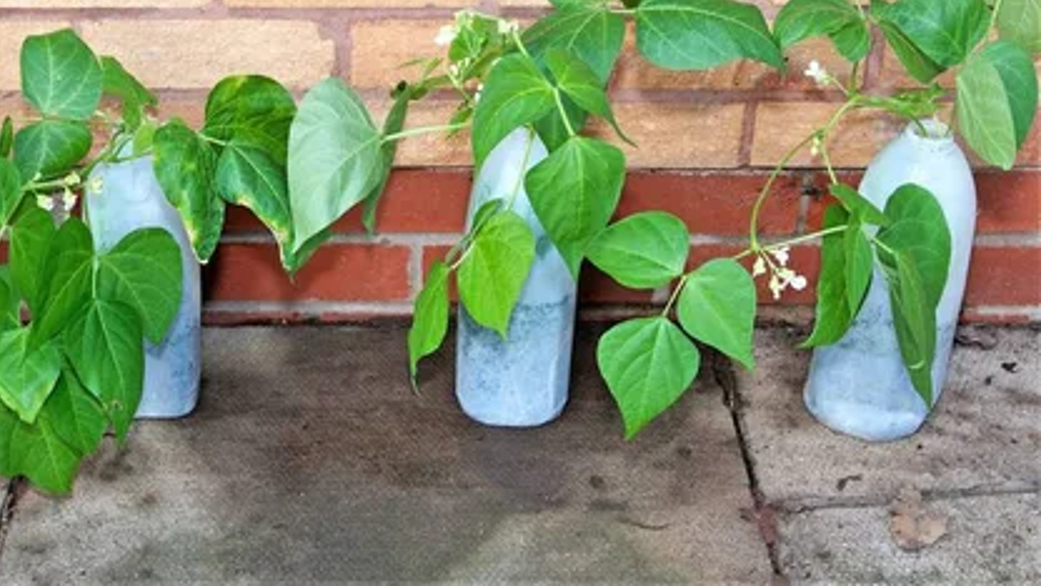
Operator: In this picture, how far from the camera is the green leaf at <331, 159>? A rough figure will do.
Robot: 1.7 m
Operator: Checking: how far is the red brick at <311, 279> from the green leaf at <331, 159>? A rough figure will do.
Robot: 0.3 m
